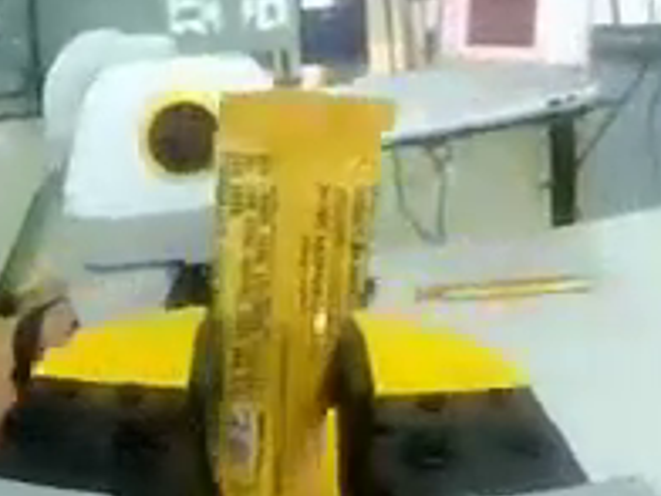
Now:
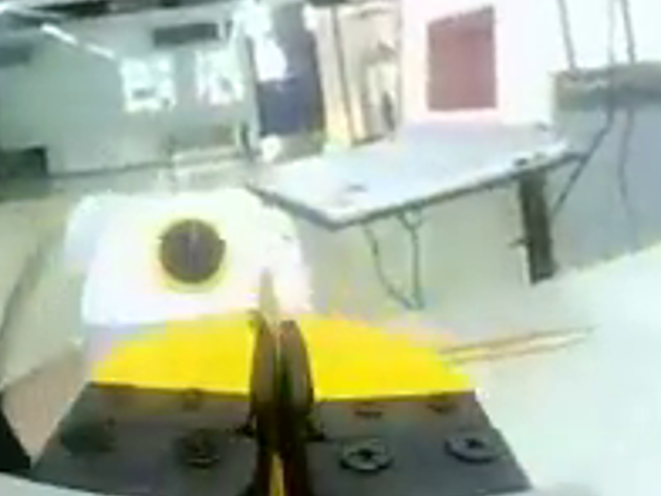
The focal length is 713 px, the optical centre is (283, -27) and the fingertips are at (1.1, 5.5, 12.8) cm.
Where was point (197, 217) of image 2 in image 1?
[192, 99]
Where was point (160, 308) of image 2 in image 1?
[144, 199]
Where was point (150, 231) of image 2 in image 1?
[141, 112]
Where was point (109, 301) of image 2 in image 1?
[93, 191]
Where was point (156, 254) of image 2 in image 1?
[145, 138]
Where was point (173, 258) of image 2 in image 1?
[162, 143]
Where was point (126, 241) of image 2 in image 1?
[115, 123]
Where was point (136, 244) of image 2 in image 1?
[126, 126]
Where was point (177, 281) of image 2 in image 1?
[164, 169]
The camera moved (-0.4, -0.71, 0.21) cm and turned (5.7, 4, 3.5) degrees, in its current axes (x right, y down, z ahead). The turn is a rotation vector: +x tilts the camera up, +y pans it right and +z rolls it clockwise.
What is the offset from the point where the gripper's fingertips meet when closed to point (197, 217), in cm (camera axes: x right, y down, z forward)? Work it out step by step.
Match in image 1: (192, 99)
Lens distortion: too large to triangulate
Depth ≈ 22.8 cm
Right of the camera ≈ -2.9 cm
Down from the camera ≈ 8.2 cm
From the fingertips = (right, down, depth) − fingertips = (-2.9, 8.2, 22.8) − (1.1, 5.5, 12.8) = (-4.0, 2.7, 10.0) cm
Between the fingers? no
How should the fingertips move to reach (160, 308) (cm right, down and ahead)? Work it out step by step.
Match in image 1: (144, 199)
Lens distortion: too large to triangulate
Depth ≈ 20.8 cm
Right of the camera ≈ -3.9 cm
Down from the camera ≈ 10.7 cm
From the fingertips = (right, down, depth) − fingertips = (-3.9, 10.7, 20.8) − (1.1, 5.5, 12.8) = (-5.0, 5.2, 8.0) cm
Between the fingers? no
